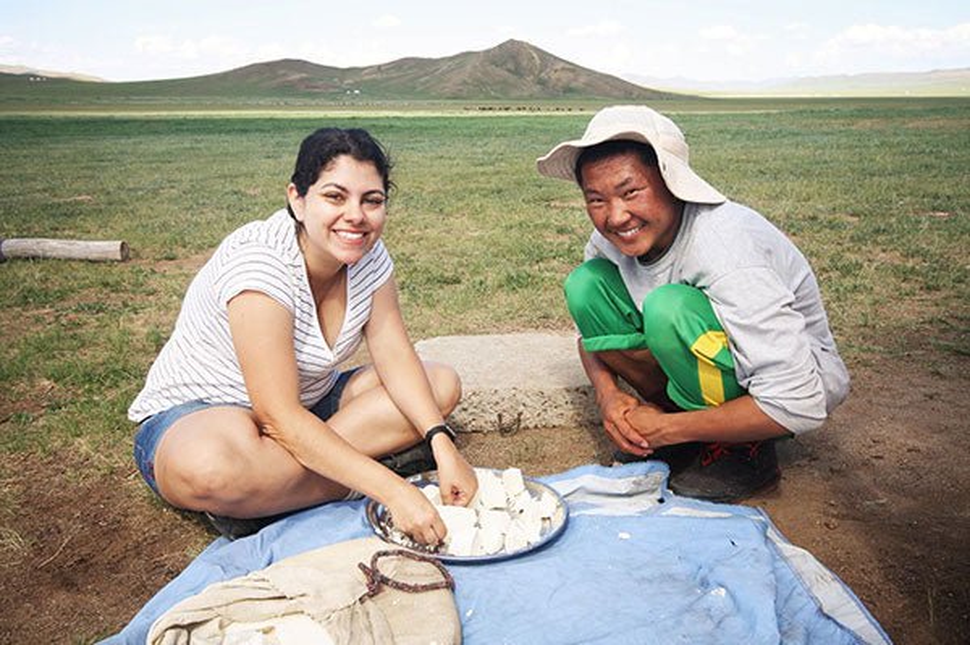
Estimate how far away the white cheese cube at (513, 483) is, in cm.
286.3
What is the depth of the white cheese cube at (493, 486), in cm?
280.5
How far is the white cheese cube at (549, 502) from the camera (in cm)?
281.1
